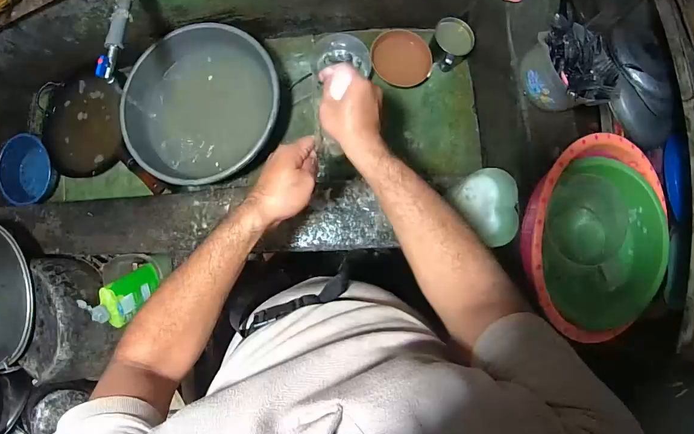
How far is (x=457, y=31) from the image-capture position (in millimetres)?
810

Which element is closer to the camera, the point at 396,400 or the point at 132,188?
the point at 396,400

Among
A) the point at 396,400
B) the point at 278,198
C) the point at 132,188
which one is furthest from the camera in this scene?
the point at 132,188

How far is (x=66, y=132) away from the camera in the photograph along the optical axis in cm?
83.9

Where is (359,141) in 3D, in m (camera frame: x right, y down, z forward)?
(0.016, -0.089, 0.437)

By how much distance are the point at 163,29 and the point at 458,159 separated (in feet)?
2.647

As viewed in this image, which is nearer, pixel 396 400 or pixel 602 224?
pixel 396 400

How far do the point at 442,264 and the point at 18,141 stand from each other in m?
1.274

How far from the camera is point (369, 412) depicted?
221 mm

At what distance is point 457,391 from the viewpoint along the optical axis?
227mm

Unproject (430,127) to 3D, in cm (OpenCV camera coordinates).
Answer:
(22.1, -22.7, 92.6)

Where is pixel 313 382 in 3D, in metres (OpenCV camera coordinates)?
(-0.022, 0.130, 0.272)

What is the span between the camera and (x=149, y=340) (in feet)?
1.050

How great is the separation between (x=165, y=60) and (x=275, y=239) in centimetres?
55.9

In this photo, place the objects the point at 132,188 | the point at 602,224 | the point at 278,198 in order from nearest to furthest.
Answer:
the point at 278,198
the point at 602,224
the point at 132,188

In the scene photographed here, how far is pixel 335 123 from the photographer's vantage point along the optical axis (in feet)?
1.444

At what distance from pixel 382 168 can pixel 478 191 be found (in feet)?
1.105

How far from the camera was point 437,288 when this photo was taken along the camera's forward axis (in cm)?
39.4

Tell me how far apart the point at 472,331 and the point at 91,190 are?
1.068 meters

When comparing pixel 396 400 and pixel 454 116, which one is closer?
pixel 396 400

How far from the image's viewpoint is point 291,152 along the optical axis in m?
0.435

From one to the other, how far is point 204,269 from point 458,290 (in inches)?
10.73

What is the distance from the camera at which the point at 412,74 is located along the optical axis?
819mm
